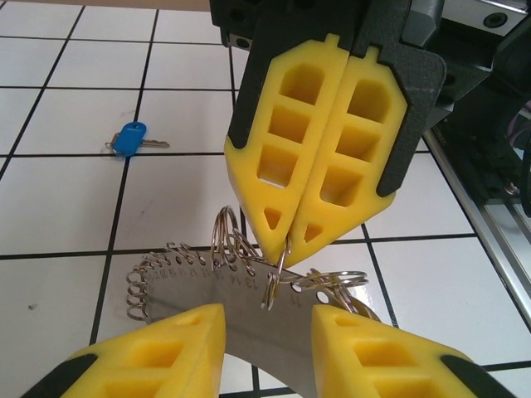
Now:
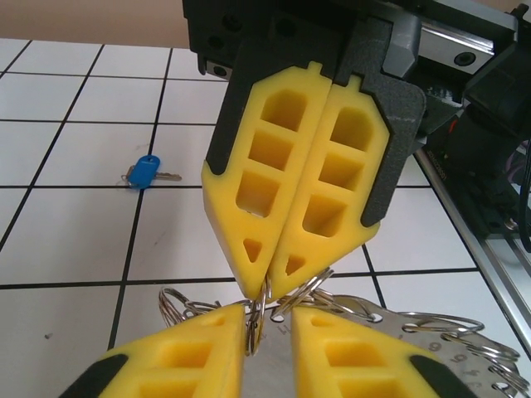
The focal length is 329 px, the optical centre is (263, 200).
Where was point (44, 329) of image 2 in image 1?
[28, 300]
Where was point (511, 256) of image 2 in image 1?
[510, 222]
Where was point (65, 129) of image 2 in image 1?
[45, 96]
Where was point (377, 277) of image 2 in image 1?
[373, 244]
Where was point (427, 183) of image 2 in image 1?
[426, 148]
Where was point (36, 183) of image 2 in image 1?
[16, 152]
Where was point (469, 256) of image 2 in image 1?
[467, 222]
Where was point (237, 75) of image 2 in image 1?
moved
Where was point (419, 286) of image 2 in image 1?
[415, 253]
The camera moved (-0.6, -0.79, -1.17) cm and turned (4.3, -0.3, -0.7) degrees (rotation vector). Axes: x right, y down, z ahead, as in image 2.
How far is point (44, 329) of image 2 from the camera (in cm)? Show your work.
Same point in image 1: (28, 300)
Lens distortion: small
Without the rotation = (28, 300) rotated by (-4.3, 0.3, 0.7) degrees = (23, 324)
Shift in x = 23 - 44 = -21 px
Pixels from centre = 23 - 263 = -240 px
Depth = (focal length * move right - pixels from centre * move ahead) / shift = (329 * (-0.6) - (-240) * (-1.17)) / (-21) = (-197.4 - 280.8) / (-21) = -478.2 / (-21) = 22.8 cm
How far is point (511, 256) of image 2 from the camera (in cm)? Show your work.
Same point in image 1: (510, 222)
Lens distortion: small
Without the rotation = (510, 222) rotated by (-4.3, 0.3, 0.7) degrees = (514, 250)
Shift in y = 250 - 256 = -6 px, too small to triangulate
Depth by eye ≈ 30.2 cm
